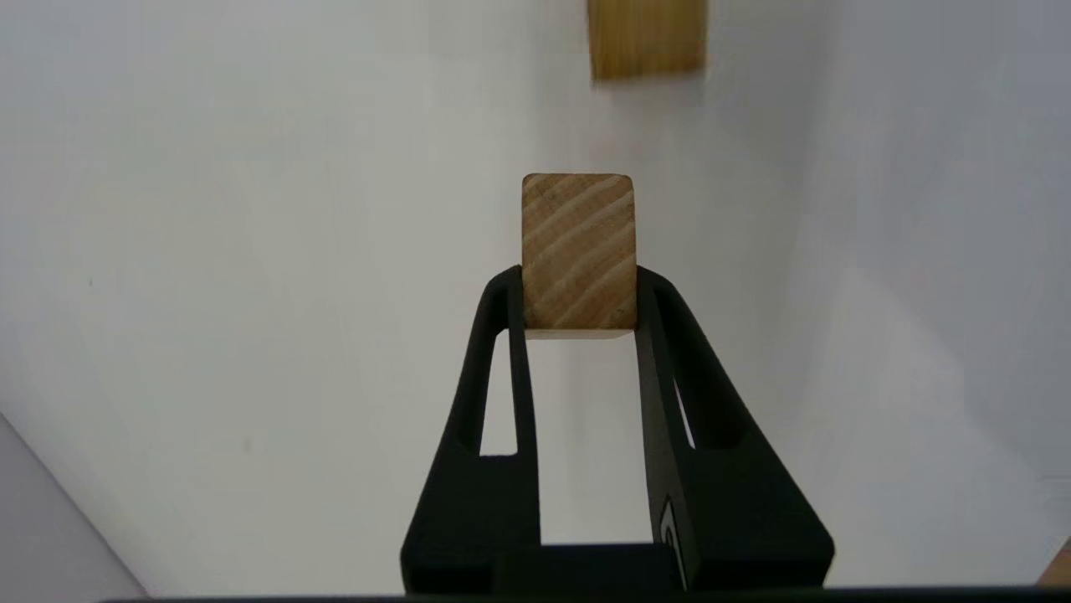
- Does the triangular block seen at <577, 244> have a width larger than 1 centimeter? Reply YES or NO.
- YES
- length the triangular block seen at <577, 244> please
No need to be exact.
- 4 centimeters
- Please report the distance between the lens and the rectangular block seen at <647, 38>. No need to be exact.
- 13 centimeters
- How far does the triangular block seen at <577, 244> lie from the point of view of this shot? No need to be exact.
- 12 centimeters
